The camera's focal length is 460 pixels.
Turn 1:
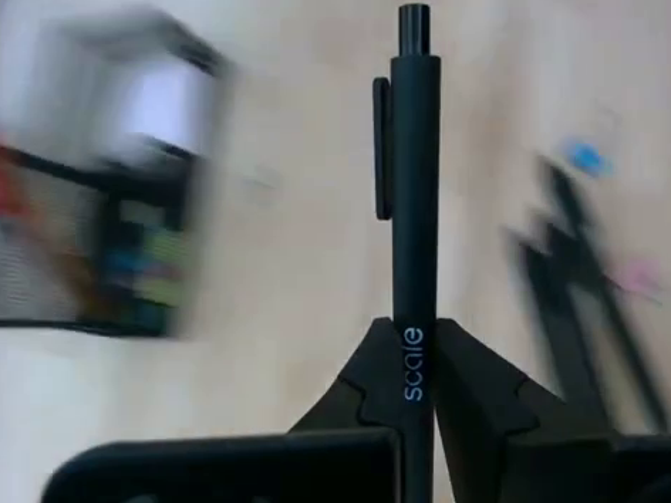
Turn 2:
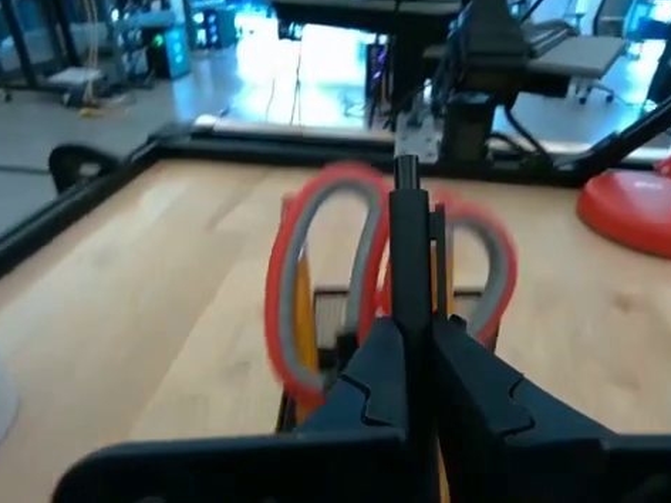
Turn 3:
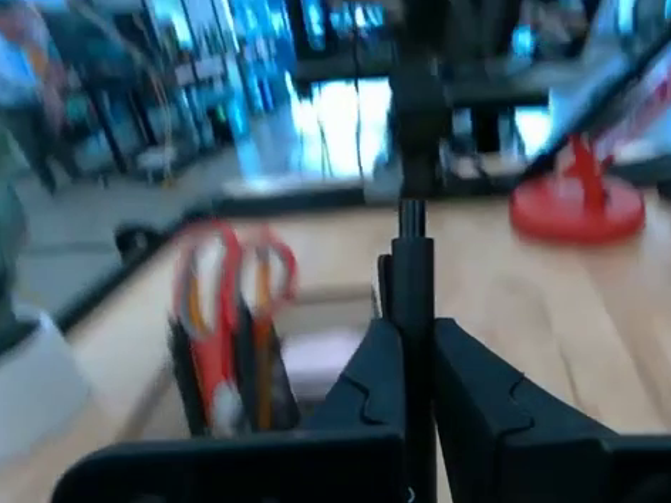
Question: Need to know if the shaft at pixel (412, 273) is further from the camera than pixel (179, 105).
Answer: no

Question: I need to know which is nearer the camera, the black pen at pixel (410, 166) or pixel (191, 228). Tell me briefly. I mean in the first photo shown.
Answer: The black pen at pixel (410, 166).

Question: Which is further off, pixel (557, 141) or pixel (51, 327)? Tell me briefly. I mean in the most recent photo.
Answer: Probably pixel (557, 141).

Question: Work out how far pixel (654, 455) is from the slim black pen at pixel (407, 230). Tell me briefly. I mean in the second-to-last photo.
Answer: They're about 7.4 cm apart.

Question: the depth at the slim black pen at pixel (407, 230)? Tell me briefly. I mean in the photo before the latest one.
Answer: Around 10.3 cm.

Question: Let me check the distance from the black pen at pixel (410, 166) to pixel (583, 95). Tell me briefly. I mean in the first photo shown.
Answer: They're about 18.3 cm apart.

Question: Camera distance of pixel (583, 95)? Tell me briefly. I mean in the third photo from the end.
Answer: The camera is 22.2 cm from pixel (583, 95).

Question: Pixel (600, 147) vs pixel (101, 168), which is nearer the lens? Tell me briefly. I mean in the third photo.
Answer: Pixel (600, 147) sits closer.

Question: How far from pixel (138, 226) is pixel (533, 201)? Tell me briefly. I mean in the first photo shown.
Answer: The distance is about 25.0 cm.

